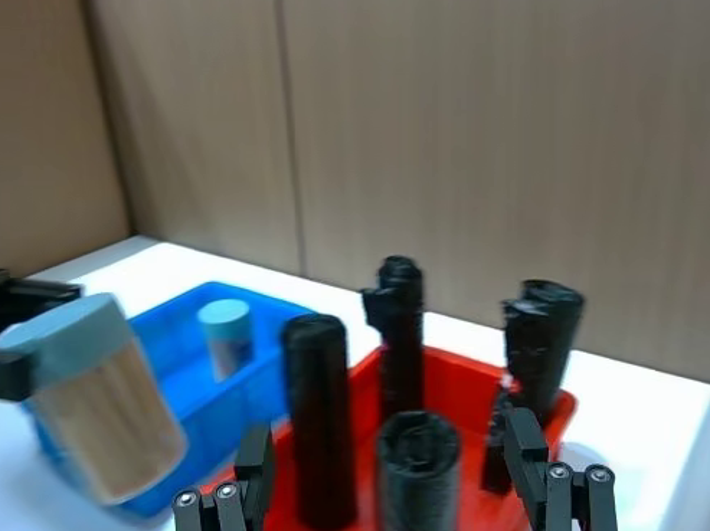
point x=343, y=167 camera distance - 717 mm
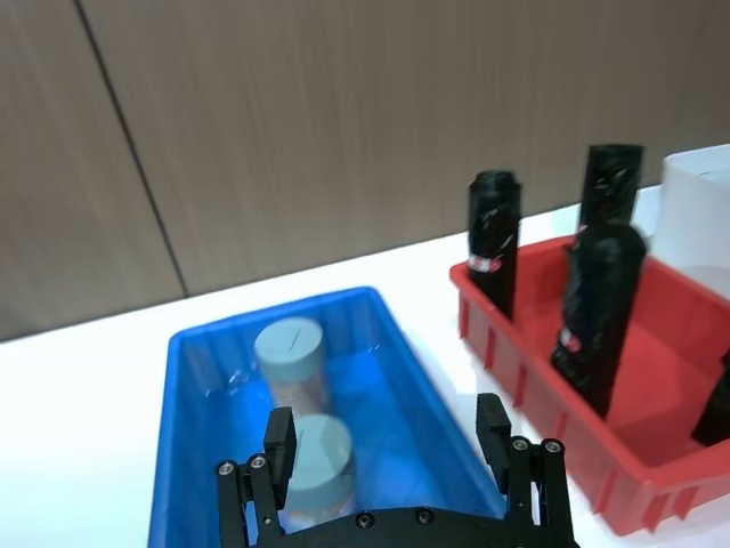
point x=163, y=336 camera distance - 487 mm
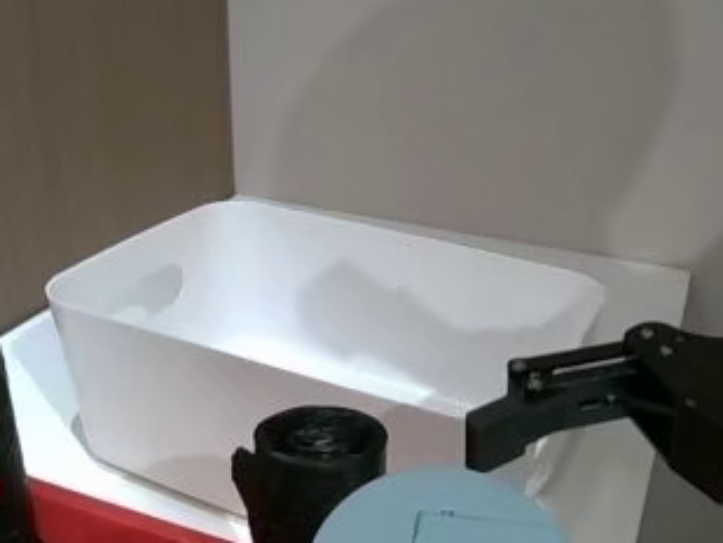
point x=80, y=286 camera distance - 567 mm
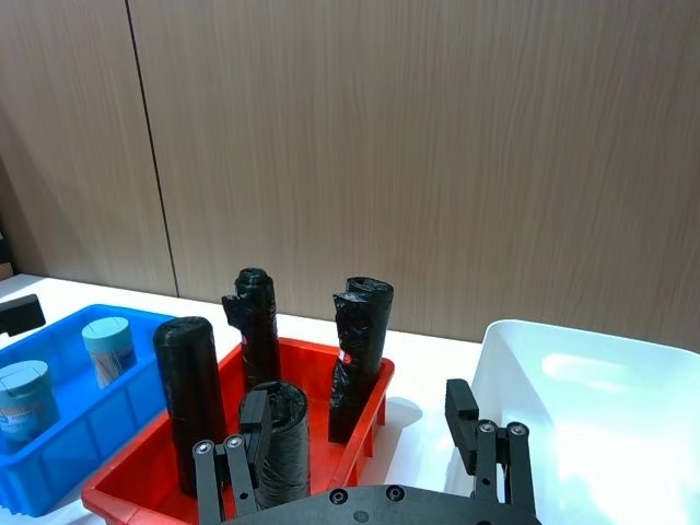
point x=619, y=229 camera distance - 510 mm
